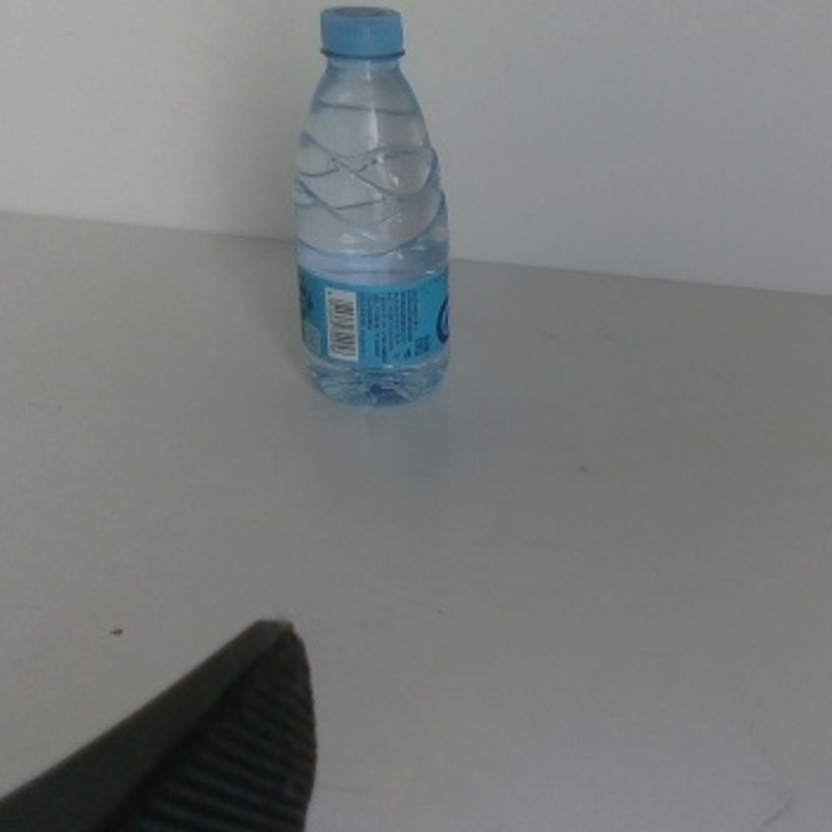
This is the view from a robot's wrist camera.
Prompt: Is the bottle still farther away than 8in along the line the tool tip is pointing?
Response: Yes.

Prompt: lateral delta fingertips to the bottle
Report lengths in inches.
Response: 3.8in left.

